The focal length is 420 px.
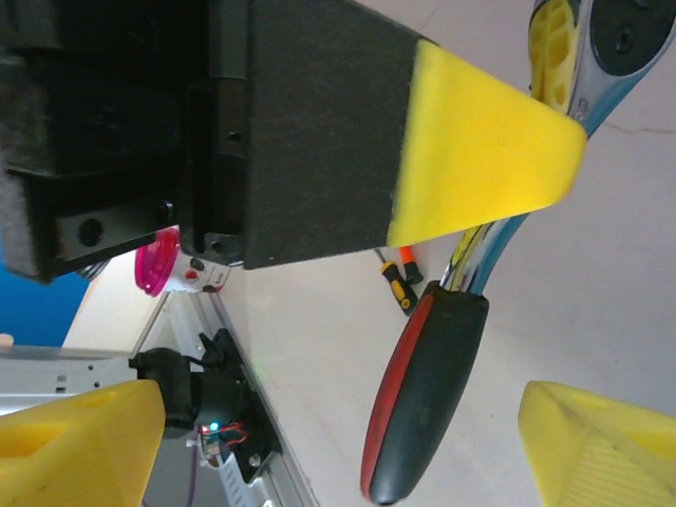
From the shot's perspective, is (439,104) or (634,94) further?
(634,94)

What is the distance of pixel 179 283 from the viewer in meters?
0.57

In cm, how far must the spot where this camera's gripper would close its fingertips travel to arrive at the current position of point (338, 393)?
33.6

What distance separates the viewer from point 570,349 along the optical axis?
275 mm

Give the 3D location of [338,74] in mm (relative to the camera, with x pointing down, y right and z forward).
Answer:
(-28, 0, 65)

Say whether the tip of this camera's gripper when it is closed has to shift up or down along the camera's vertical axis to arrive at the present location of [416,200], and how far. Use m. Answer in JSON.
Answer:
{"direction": "up", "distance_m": 0.043}

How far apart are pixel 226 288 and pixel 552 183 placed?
1.888 ft

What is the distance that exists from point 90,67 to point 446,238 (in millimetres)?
326

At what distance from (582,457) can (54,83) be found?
0.11m

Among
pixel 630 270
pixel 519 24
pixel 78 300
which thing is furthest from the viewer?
pixel 78 300

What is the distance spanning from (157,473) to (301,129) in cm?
67.8

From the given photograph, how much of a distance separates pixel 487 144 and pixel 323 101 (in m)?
0.03

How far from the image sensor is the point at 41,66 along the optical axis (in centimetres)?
6.3

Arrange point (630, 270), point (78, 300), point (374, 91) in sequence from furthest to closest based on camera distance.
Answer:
point (78, 300) > point (630, 270) > point (374, 91)

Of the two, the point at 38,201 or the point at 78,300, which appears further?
the point at 78,300

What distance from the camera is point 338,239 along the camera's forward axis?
0.08 m

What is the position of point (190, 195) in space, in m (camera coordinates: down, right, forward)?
(-0.013, -0.033, 0.093)

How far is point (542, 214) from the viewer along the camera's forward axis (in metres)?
0.31

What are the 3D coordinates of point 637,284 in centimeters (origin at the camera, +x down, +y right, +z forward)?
(1.9, 18.9, 25.7)

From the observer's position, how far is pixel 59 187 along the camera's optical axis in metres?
0.08

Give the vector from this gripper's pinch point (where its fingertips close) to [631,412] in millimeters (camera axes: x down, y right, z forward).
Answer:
(-5, 52, -19)

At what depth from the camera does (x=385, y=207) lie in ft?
0.24

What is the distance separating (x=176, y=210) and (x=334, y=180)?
0.158ft

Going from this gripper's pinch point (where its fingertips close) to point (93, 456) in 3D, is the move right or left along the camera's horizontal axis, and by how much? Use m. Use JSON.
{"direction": "left", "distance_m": 0.042}

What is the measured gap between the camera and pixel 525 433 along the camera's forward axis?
91mm

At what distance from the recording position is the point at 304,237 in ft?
0.24
